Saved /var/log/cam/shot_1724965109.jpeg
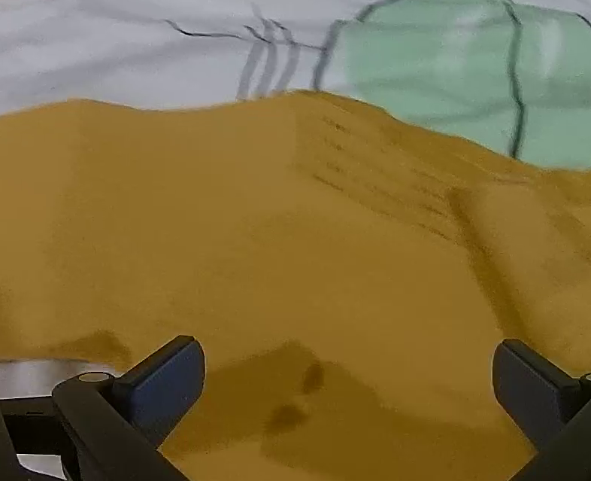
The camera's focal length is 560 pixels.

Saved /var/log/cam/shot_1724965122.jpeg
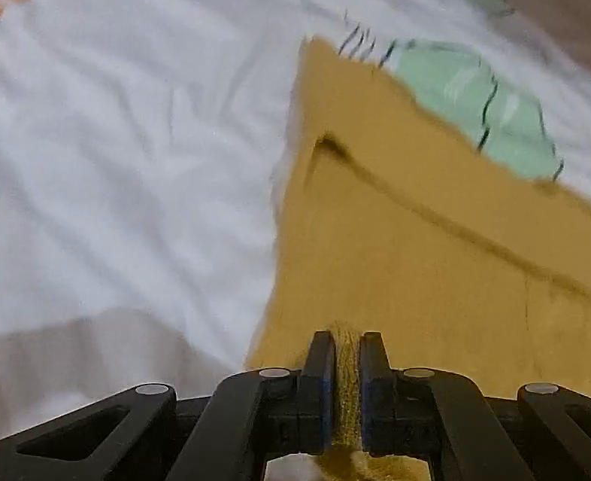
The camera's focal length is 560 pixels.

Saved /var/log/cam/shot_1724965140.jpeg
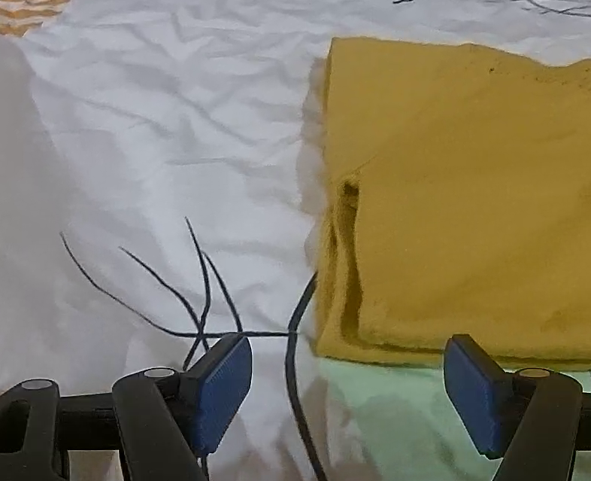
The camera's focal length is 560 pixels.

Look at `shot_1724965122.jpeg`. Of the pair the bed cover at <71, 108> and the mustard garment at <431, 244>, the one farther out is the mustard garment.
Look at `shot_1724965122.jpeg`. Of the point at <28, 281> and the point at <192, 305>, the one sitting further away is the point at <192, 305>.
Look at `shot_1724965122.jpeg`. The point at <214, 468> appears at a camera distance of 72 mm.
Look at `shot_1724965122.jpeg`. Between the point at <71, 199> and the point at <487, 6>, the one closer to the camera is the point at <71, 199>.
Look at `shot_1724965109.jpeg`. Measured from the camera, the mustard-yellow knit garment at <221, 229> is 246 mm away.
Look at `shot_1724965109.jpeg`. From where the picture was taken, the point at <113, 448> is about 77 mm away.
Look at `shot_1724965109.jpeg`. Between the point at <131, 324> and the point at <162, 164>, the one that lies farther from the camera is the point at <162, 164>.
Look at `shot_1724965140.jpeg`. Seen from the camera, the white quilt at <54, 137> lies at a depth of 287 mm.
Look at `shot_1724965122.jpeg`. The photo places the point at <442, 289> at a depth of 348 mm.
